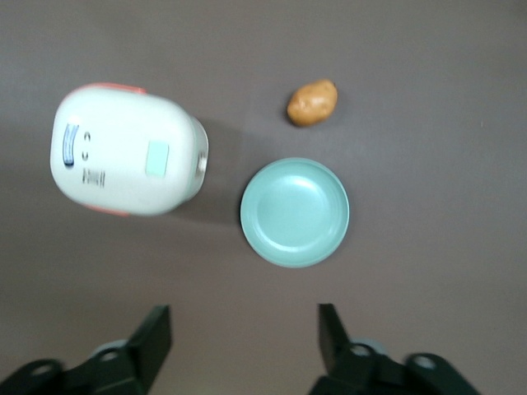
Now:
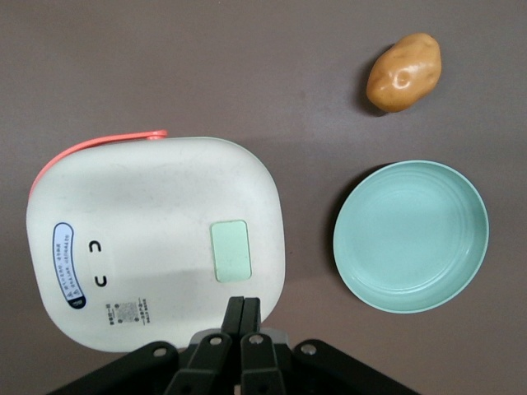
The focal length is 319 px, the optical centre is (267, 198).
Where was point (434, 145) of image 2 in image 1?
[328, 156]
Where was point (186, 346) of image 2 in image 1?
[119, 207]
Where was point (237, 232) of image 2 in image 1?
[163, 149]
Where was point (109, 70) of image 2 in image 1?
[130, 51]
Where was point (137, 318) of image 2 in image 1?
[97, 182]
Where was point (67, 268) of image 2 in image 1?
[69, 144]
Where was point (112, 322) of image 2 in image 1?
[83, 182]
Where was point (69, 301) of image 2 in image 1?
[65, 163]
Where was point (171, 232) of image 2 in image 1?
[129, 140]
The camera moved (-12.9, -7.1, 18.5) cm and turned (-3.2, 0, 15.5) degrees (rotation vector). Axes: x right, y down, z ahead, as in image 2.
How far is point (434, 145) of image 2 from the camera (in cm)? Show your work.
Match in image 1: (328, 156)
Lens distortion: small
Without the rotation = (328, 156) rotated by (3.2, 0, -15.5) degrees = (313, 123)
Parallax in x = 313 − 434 = -121 px
Pixels from centre = 313 − 267 = 46 px
Depth = (focal length × move right − pixels from centre × move ahead) ÷ parallax = (319 × (-12.9) − 46 × 18.5) ÷ (-121) = (-4115.1 − 851) ÷ (-121) = -4966.1 ÷ (-121) = 41.0 cm
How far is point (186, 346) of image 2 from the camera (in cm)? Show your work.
Match in image 1: (119, 207)
Lens distortion: small
Without the rotation = (119, 207) rotated by (3.2, 0, -15.5) degrees = (125, 228)
Parallax in y = 228 − 346 = -118 px
Pixels from centre = 228 − 198 = 30 px
Depth = (focal length × move down − pixels from centre × move ahead) ÷ parallax = (319 × (-7.1) − 30 × 18.5) ÷ (-118) = (-2264.9 − 555) ÷ (-118) = -2819.9 ÷ (-118) = 23.9 cm
